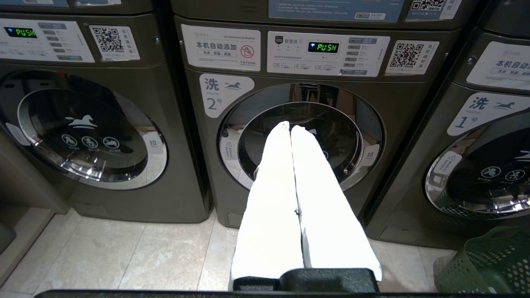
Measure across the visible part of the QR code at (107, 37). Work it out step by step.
True size ≈ 5.7 cm
Edges: (107, 51), (108, 28)
Size in the image = √((108 - 107)² + (51 - 28)²) = 23 px
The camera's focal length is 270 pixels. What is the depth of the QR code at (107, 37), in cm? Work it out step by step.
Distance from the camera = focal length · true size / size in the image = 270 · 5.7 / 23 = 66.9 cm
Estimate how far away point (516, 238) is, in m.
1.03
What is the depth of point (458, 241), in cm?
119.0
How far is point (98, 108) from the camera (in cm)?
83.8
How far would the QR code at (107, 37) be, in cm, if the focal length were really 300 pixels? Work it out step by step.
Distance from the camera = focal length · true size / size in the image = 300 · 5.7 / 23 = 74.3 cm
